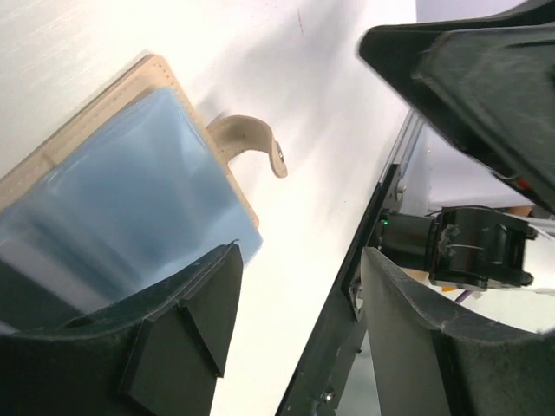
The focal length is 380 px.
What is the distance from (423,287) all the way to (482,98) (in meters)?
0.06

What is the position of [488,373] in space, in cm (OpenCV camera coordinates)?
(2.6, 2.1, 4.4)

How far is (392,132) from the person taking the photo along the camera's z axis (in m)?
0.46

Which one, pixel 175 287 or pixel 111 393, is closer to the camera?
pixel 111 393

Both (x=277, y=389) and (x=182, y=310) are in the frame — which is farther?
(x=277, y=389)

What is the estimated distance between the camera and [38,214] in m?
0.12

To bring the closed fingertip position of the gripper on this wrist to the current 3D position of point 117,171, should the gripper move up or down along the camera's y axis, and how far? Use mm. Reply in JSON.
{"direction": "up", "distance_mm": 31}

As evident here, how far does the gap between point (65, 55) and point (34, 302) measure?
0.08 meters

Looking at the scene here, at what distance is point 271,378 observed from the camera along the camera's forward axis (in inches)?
10.45

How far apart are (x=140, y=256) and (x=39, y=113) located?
0.06 metres

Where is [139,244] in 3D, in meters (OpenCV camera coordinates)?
(-0.051, 0.014, 0.145)

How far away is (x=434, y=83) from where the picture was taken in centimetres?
10.1

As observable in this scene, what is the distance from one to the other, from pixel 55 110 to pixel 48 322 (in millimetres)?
66

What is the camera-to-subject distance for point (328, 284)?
0.34m

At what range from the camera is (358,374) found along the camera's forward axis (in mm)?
423

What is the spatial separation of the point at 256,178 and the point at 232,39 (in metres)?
0.07

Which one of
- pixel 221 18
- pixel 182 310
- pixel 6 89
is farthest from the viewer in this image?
pixel 221 18

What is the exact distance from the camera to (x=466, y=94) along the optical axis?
0.330 ft

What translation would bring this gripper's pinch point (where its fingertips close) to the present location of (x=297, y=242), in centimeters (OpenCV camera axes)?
(0.6, 0.7, 12.5)

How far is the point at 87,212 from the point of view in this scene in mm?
127

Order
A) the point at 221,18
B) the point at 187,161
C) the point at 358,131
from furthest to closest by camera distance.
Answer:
the point at 358,131, the point at 221,18, the point at 187,161

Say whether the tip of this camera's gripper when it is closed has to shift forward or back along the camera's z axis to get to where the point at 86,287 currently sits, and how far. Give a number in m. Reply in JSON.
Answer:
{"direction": "back", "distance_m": 0.019}

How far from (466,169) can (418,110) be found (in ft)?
1.84

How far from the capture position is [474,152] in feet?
0.58

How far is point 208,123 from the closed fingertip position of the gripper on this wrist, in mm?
78

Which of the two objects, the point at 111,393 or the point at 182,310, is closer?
the point at 111,393

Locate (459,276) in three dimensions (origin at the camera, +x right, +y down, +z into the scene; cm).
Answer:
(17.6, 6.6, 34.8)
